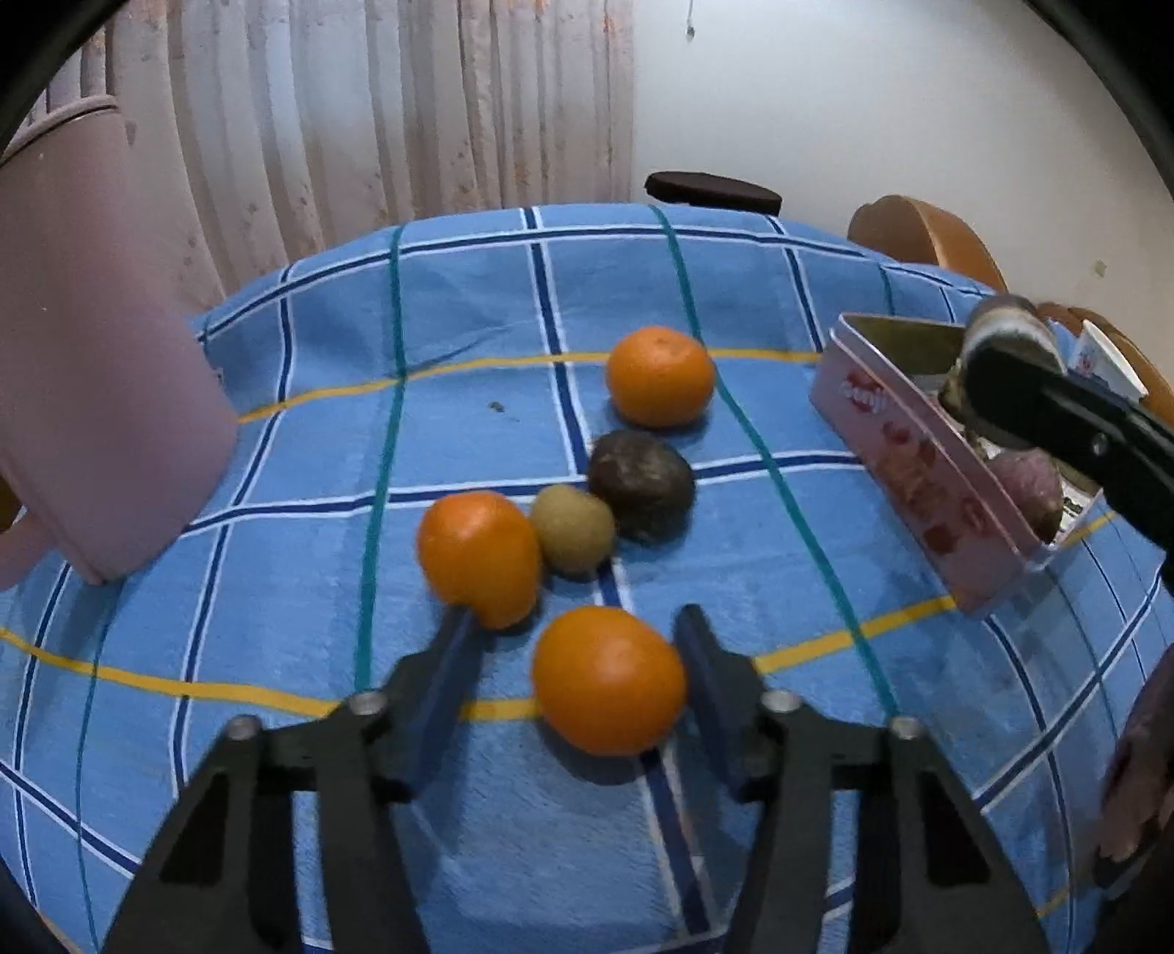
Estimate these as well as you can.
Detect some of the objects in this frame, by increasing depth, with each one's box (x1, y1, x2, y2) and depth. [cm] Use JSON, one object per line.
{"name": "small tan round fruit", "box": [530, 484, 616, 576], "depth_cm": 13.1}
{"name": "dark brown round fruit", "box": [588, 429, 696, 543], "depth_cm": 13.7}
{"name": "pink rectangular tin", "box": [811, 314, 1093, 616], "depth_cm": 15.1}
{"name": "dark round stool", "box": [645, 171, 781, 216], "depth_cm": 145.3}

